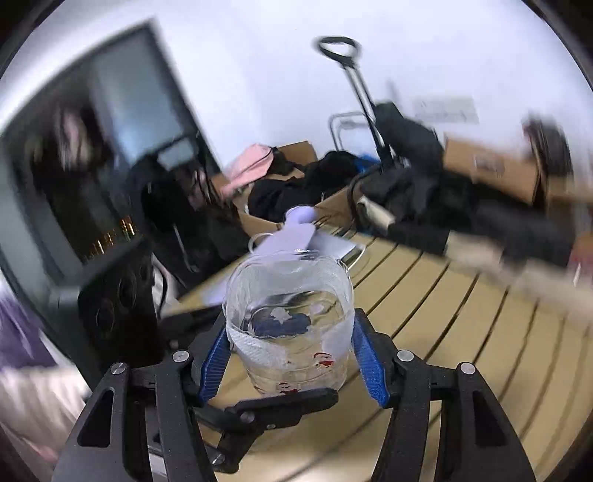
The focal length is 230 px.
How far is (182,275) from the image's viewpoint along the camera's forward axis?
1034 millimetres

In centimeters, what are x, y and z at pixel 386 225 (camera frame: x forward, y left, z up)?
(50.4, -22.0, 5.9)

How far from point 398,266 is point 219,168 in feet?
5.116

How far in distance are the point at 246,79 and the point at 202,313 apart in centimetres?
167.5

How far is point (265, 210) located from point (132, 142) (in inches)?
50.08

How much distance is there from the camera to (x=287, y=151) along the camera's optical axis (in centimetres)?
142.6

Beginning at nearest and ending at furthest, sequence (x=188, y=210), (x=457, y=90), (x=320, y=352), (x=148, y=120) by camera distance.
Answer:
(x=320, y=352), (x=457, y=90), (x=188, y=210), (x=148, y=120)

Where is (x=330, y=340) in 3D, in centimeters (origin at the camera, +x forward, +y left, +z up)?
(9.2, -1.6, -3.9)

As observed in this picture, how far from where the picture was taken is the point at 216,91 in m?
1.321

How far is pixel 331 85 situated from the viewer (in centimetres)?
85.4

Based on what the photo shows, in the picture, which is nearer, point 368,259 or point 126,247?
point 126,247

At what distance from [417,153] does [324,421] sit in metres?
0.656

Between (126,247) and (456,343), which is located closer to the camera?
(126,247)

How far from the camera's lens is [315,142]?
1.210 metres

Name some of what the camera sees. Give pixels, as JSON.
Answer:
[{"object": "dark window", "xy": [74, 185]}]

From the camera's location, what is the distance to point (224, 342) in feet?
0.303

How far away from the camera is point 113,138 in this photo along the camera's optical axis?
110.7cm

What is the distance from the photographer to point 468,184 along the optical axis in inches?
17.62
